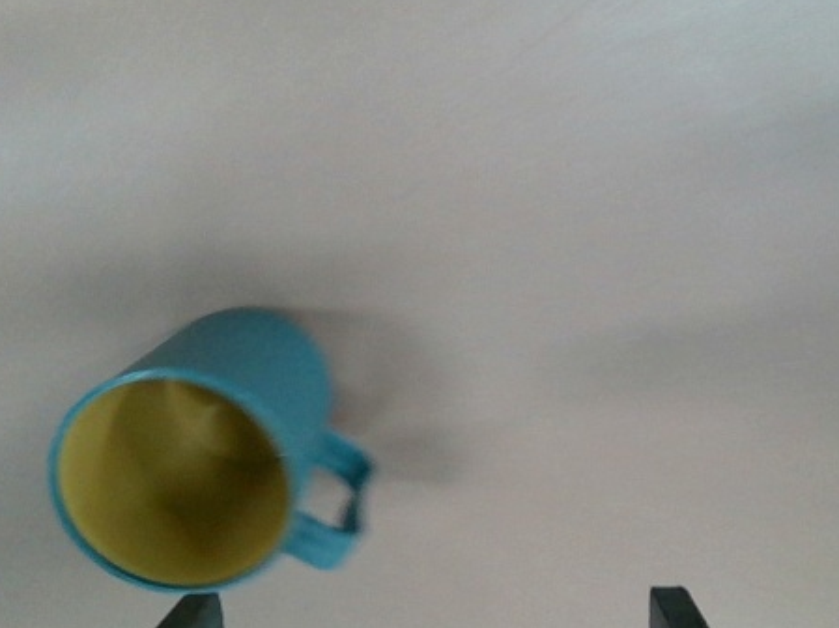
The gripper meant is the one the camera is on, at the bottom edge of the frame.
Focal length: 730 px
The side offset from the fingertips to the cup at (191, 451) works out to 0.11 m left.
